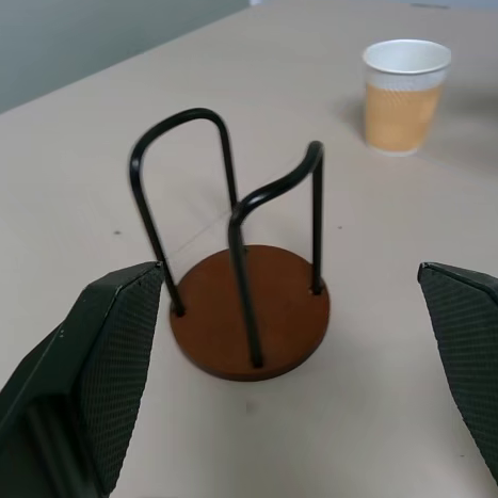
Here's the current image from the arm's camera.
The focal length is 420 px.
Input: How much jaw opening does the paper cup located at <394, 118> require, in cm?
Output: A gripper closing on the paper cup located at <394, 118> needs an opening of about 6.0 centimetres.
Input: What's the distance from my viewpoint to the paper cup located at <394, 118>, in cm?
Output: The distance from the camera to the paper cup located at <394, 118> comes out to 36.1 centimetres.
